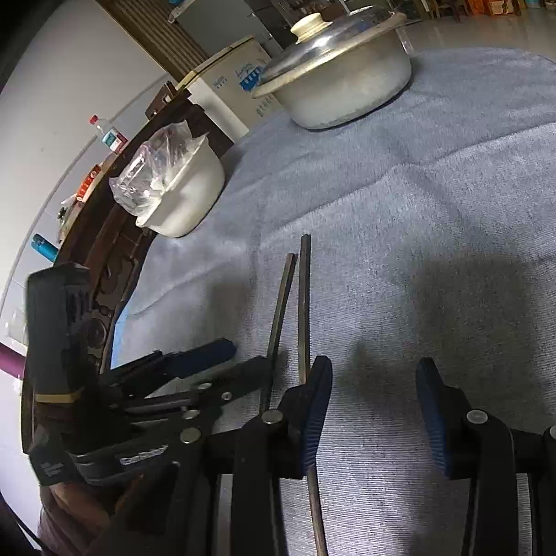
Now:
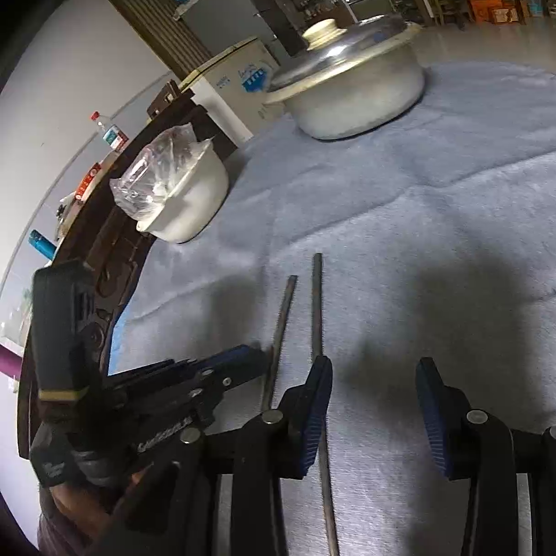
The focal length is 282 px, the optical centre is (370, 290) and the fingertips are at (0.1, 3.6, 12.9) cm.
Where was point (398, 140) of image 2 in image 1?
[384, 124]
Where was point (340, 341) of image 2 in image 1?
[325, 317]
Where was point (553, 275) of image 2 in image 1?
[537, 242]
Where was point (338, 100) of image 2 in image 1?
[325, 89]
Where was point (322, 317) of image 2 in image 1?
[309, 294]
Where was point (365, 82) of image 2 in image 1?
[350, 71]
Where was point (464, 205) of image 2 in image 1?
[446, 181]
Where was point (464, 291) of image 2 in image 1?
[449, 266]
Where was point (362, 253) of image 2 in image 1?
[348, 232]
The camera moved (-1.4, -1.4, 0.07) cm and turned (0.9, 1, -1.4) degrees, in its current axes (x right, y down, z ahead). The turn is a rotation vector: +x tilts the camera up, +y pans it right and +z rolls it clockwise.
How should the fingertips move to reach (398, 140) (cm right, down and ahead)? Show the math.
In image 1: (384, 124)
Lens distortion: large, but it has little effect on this depth
With the camera's turn undone = (384, 124) rotated by (-0.9, -1, 1.4) degrees = (383, 130)
Disparity in x = 383 - 398 = -15 px
Pixels from centre = 383 - 370 = 13 px
Depth = (focal length * move right - pixels from centre * move ahead) / disparity = (282 * (-1.4) - 13 * 0.07) / (-15) = (-394.8 - 0.91) / (-15) = -395.71 / (-15) = 26.4 cm
Right of the camera ~ 2.9 cm
Down from the camera ~ -15.7 cm
Offset = (right, down, depth) - fingertips = (2.9, -15.7, 26.4) - (0.1, 3.6, 12.9) = (2.8, -19.3, 13.5) cm
If I closed now, would that point be between the fingertips? no
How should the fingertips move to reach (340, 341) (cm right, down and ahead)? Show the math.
In image 1: (325, 317)
Lens distortion: small
With the camera's turn undone = (325, 317) rotated by (-0.9, -1, 1.4) degrees = (319, 320)
Disparity in x = 319 - 340 = -21 px
Pixels from centre = 319 - 370 = -51 px
Depth = (focal length * move right - pixels from centre * move ahead) / disparity = (282 * (-1.4) - (-51) * 0.07) / (-21) = (-394.8 - (-3.57)) / (-21) = -391.23 / (-21) = 18.6 cm
Right of the camera = (x - centre x) * depth / focal length = (340 - 370) * 18.6 / 282 = -2.0 cm
Down from the camera = (y - centre y) * depth / focal length = (341 - 290) * 18.6 / 282 = 3.4 cm
Offset = (right, down, depth) - fingertips = (-2.0, 3.4, 18.6) - (0.1, 3.6, 12.9) = (-2.1, -0.2, 5.7) cm
If I closed now, would that point be between the fingertips? no
